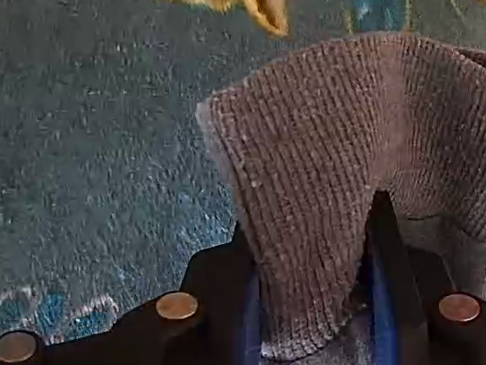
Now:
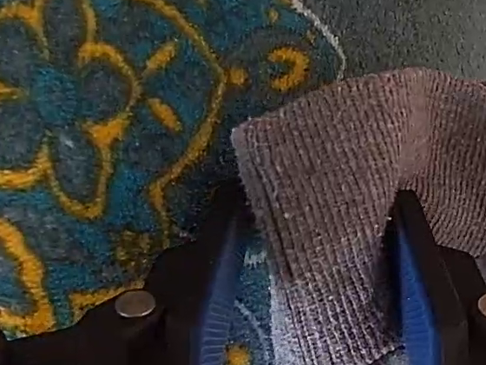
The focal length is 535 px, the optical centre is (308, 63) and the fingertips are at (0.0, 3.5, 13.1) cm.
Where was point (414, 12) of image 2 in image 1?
[0, 186]
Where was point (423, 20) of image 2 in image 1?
[14, 191]
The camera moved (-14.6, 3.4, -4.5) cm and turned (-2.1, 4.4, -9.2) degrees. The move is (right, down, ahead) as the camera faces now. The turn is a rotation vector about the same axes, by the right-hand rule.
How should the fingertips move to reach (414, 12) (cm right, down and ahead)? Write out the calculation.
In image 1: (0, 186)
Lens distortion: too large to triangulate
Depth by eye ≈ 18.0 cm
Right of the camera = (x − centre x) × depth ÷ focal length = (414 − 308) × 18.0 ÷ 535 = 3.6 cm
Down from the camera = (y − centre y) × depth ÷ focal length = (12 − 63) × 18.0 ÷ 535 = -1.7 cm
Offset = (right, down, depth) − fingertips = (3.6, -1.7, 18.0) − (0.0, 3.5, 13.1) = (3.6, -5.2, 4.9) cm
Between the fingers? no
